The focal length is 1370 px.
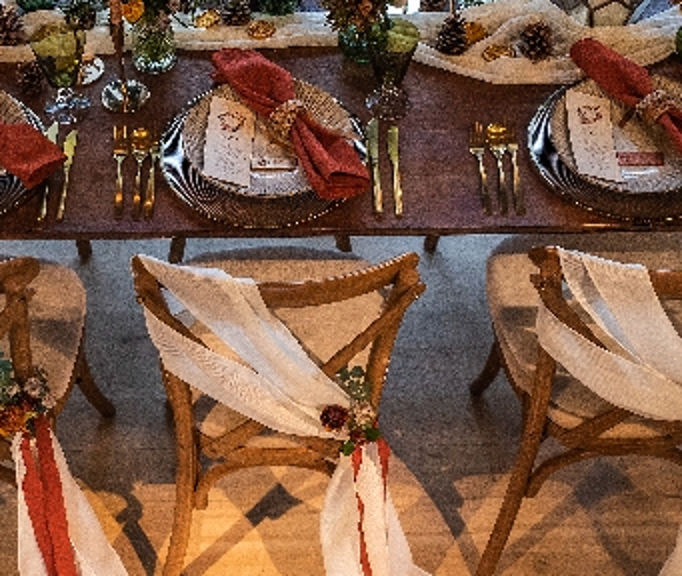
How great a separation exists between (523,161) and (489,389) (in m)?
0.73

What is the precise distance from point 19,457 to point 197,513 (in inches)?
20.7

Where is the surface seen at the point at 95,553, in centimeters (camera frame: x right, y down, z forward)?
(-47, 51, 261)

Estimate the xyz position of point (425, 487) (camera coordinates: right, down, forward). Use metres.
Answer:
(0.17, 0.41, 2.88)

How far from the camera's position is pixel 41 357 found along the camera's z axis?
2512 mm

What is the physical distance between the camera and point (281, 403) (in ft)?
7.71

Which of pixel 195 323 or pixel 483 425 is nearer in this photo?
pixel 195 323

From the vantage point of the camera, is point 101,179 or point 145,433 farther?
point 145,433

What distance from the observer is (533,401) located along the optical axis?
245 cm

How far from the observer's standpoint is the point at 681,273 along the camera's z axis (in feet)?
6.77

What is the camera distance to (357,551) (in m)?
2.60

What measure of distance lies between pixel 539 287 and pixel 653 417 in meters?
0.40

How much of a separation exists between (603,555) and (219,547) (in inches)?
30.3

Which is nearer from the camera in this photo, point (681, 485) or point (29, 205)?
point (29, 205)

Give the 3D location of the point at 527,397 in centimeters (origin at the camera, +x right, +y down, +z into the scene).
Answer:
(34, 20, 256)

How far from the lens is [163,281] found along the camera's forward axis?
2144 mm

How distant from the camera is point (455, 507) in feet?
9.37

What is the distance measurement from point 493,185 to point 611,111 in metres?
0.29

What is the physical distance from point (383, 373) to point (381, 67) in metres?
0.57

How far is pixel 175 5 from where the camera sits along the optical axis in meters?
2.54

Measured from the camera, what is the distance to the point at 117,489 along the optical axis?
2.85 m
